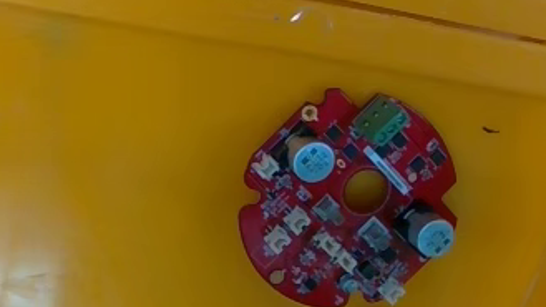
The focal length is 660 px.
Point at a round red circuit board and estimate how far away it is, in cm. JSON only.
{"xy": [301, 229], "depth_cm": 26.0}
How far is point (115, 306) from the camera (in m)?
0.286
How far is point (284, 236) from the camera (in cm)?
26.0
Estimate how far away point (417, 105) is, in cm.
26.0
